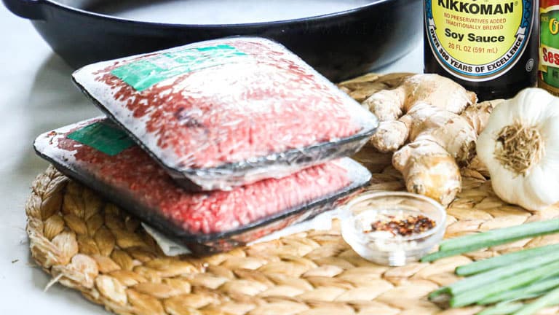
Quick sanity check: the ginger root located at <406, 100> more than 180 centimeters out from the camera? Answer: No
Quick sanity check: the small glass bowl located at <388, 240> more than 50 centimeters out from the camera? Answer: Yes
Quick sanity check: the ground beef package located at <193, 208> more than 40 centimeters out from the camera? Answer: Yes
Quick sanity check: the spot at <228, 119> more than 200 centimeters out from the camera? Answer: No
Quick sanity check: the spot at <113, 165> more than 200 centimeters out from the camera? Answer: No
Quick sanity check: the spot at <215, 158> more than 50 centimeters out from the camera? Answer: Yes
